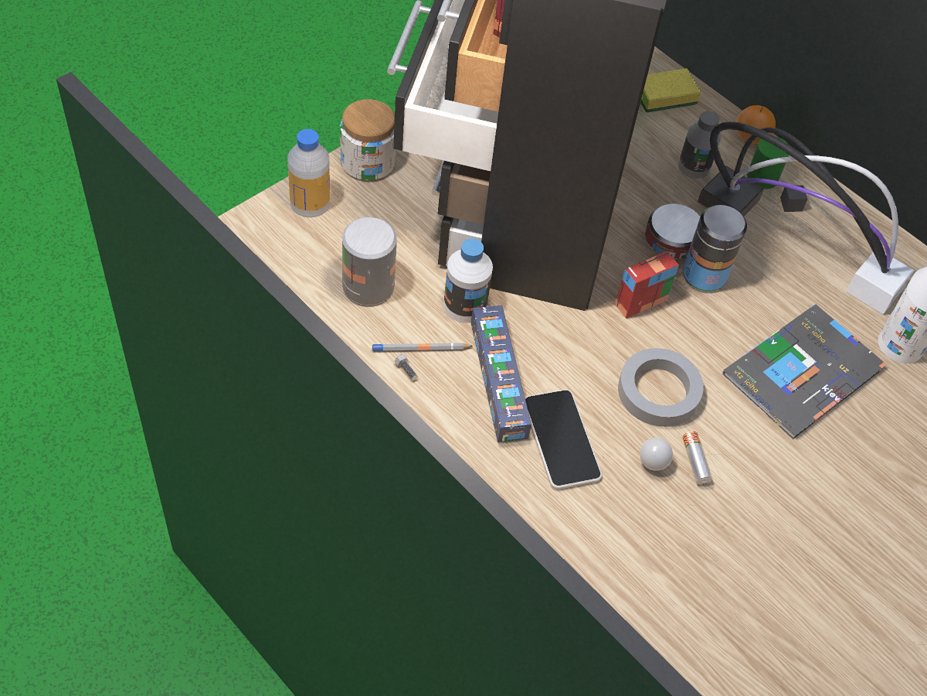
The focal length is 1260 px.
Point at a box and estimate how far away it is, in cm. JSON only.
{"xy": [646, 284], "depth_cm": 174.5}
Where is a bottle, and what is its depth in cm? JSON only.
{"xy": [699, 147], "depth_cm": 191.3}
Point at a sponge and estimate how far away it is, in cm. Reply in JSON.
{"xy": [670, 90], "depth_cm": 203.7}
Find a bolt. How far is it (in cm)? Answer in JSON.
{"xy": [405, 366], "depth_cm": 170.3}
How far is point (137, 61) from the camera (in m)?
3.259
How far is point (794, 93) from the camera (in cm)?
223.6
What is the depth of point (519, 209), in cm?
166.3
